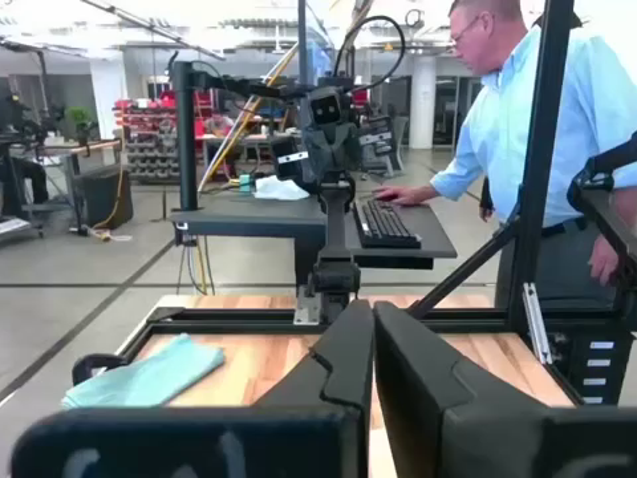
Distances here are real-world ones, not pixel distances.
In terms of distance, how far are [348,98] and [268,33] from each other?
4298mm

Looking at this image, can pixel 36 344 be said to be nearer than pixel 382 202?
No

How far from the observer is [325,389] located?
6.2 cm

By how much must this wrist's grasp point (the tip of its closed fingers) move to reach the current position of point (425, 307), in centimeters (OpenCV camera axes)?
(17.7, 10.2, 65.1)

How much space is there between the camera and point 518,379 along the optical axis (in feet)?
2.061

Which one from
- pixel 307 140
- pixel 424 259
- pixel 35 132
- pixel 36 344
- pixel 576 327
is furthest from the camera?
pixel 35 132

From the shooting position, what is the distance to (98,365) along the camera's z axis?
0.661m

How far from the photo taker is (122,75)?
4.588m

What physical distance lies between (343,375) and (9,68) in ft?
18.867

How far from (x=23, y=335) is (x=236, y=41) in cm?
341.2

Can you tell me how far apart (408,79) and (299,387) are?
4.441 m

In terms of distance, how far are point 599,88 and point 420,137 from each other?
145.16 inches

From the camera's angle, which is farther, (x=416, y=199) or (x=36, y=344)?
(x=36, y=344)

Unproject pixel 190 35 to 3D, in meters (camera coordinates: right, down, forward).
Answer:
(-1.319, -2.107, 4.478)

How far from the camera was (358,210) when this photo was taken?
1147 millimetres

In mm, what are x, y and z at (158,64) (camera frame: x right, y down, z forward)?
(-1685, -1845, 4588)

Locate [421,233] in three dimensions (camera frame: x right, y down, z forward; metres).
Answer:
(0.249, -0.015, 1.029)

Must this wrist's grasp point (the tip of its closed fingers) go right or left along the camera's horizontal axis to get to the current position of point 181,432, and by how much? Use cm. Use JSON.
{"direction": "left", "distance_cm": 2.5}

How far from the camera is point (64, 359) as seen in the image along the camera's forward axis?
217.3 centimetres

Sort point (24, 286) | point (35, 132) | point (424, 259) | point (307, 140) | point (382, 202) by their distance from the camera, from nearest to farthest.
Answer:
point (307, 140), point (424, 259), point (382, 202), point (24, 286), point (35, 132)

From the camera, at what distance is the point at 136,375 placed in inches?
25.22

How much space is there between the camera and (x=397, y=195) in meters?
1.283

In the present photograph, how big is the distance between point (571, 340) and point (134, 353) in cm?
75.7

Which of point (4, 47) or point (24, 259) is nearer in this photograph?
point (24, 259)

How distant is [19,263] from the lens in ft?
10.985

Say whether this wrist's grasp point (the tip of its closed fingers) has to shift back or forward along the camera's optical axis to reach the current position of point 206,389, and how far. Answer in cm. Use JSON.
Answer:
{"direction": "forward", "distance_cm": 51.7}

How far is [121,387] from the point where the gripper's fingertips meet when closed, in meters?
0.621
